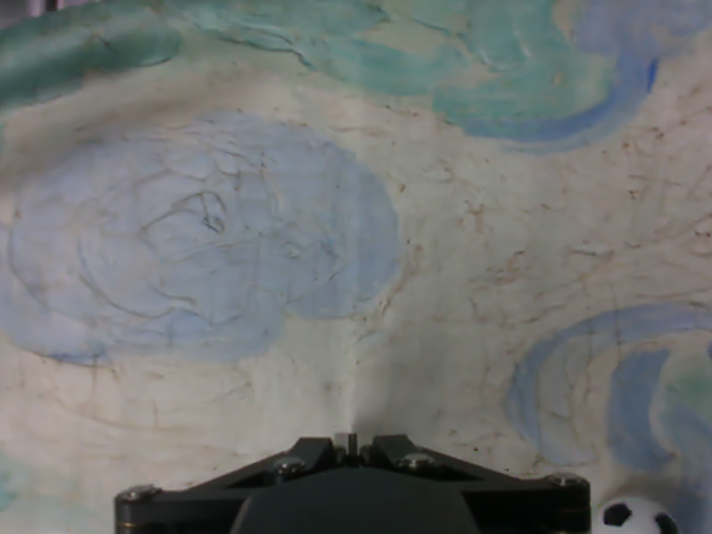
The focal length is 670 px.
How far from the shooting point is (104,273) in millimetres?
265

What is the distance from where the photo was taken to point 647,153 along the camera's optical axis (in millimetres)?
264

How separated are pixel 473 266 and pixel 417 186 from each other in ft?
0.128

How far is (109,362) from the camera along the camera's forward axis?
0.873ft

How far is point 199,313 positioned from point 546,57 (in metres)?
0.170

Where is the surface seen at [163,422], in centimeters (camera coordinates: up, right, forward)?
(-6.1, -7.6, 26.7)

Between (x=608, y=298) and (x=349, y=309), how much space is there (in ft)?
0.340

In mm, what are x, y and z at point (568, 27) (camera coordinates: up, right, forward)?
(94, 84, 262)

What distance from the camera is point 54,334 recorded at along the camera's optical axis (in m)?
0.265

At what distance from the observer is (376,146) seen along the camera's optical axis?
0.264 meters

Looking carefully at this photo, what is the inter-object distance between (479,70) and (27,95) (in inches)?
6.78

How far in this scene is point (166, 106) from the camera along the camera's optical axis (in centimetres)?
26.1

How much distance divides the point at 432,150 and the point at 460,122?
0.016 m

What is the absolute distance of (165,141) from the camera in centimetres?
26.4

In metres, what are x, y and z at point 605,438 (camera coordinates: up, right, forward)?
(-0.069, 0.100, 0.269)

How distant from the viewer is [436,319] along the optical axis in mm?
267

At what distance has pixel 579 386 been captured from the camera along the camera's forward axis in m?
0.268

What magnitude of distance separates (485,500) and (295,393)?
0.520ft
